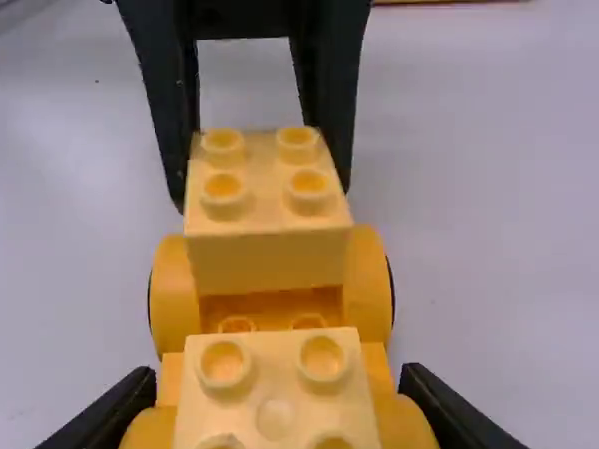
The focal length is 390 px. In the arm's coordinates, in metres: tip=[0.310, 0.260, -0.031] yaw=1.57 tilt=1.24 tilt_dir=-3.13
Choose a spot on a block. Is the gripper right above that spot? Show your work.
Block: at (275, 404)
Where the gripper would land: (283, 388)
Offset right in the picture ~ 0.000 m
Offset up in the picture ~ -0.015 m
Picture right, in the arm's axes = (cos(yaw), sin(yaw)) = (cos(1.57), sin(1.57)) = (0.001, 1.000)
Picture up, in the arm's axes = (-sin(yaw), cos(yaw)) = (-1.000, 0.001)
Move = offset right * picture right + offset up * picture up = 0.000 * (0.001, 1.000) + (-0.015) * (-1.000, 0.001) = (0.015, 0.000) m
Target = tip + move = (0.310, 0.260) + (0.015, 0.000) = (0.325, 0.260) m
Length of the move = sqrt(0.015**2 + 0.000**2) = 0.015 m
Lined up (within 0.02 m)? 0.015 < 0.02, so yes
